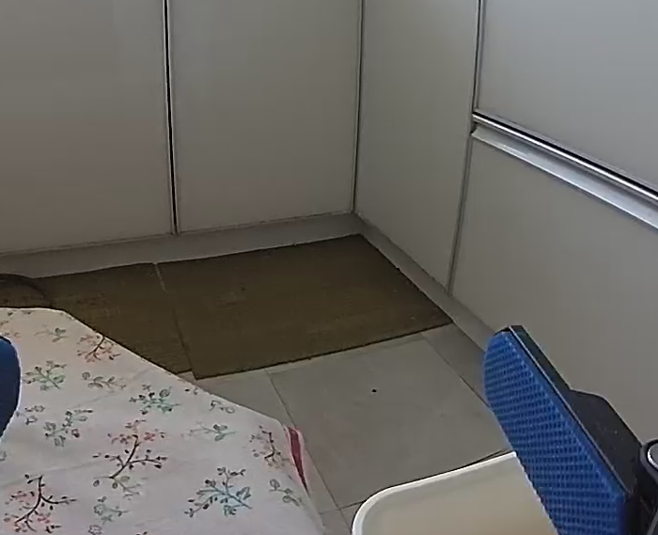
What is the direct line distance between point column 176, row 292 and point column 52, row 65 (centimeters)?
50.1
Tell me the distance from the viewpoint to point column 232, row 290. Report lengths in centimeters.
114.9
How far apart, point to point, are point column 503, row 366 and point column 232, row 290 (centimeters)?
106.1
